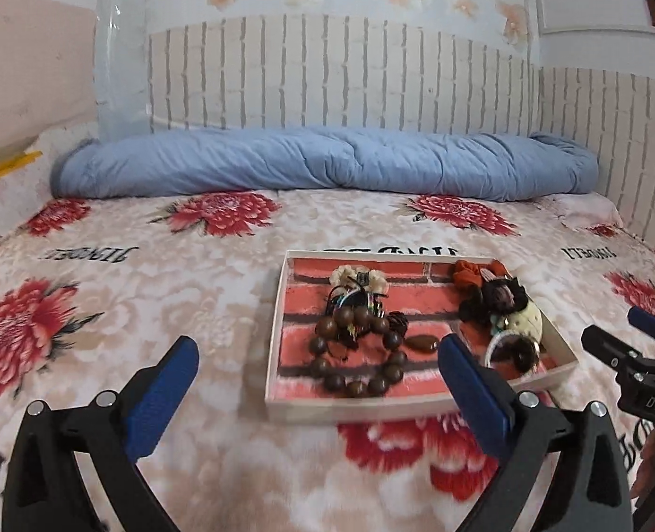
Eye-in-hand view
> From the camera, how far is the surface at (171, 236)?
49.7 cm
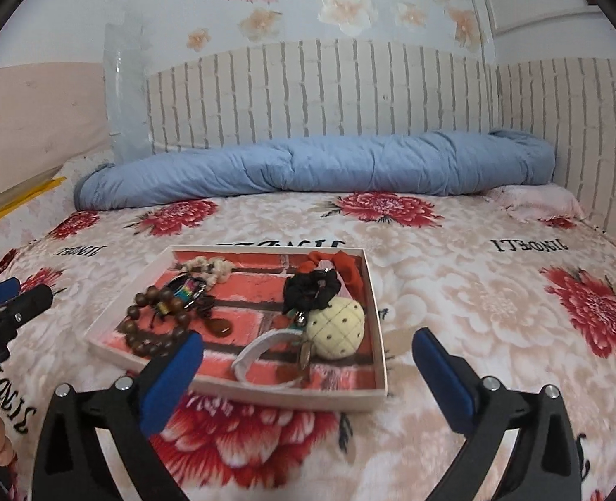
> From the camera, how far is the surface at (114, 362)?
20.9 cm
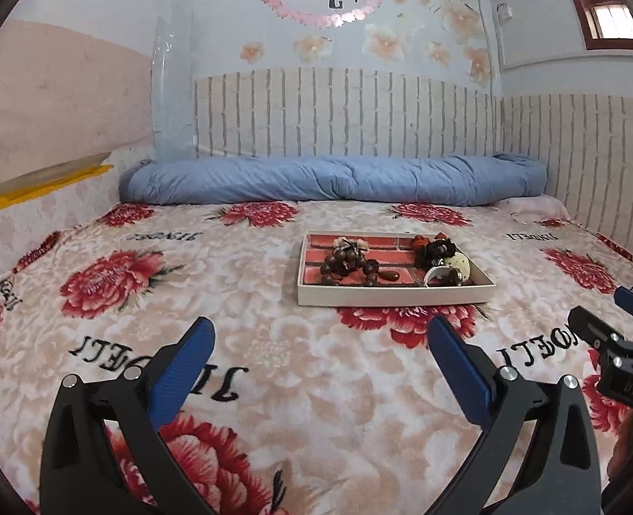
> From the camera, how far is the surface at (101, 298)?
35.0 cm
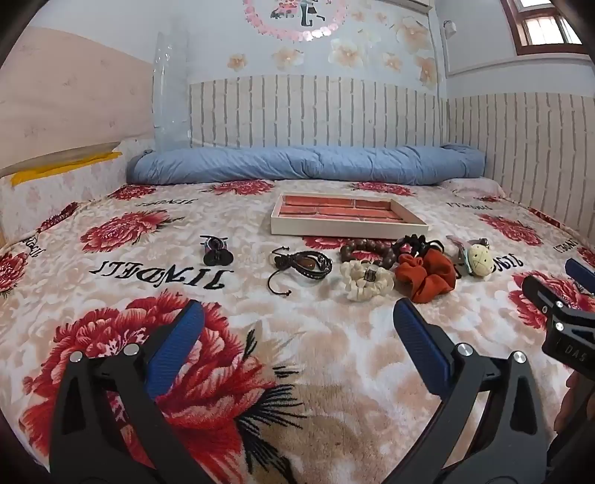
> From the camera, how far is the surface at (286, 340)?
20.8 cm
